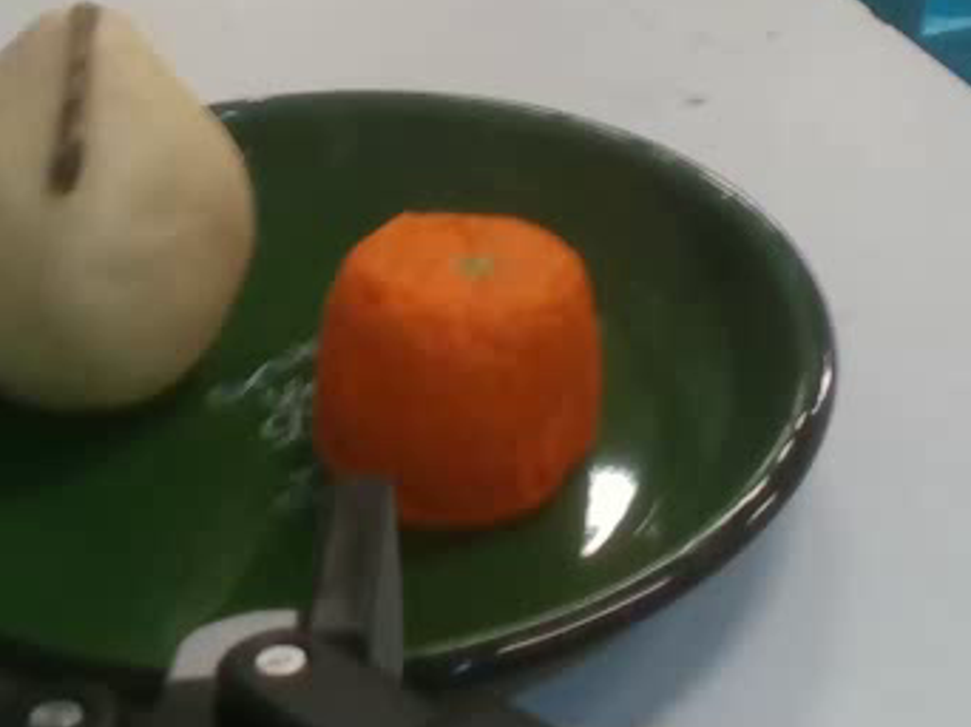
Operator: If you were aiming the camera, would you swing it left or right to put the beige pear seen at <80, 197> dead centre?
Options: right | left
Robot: left
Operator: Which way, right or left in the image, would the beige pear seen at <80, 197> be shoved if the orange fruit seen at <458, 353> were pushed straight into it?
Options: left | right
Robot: left
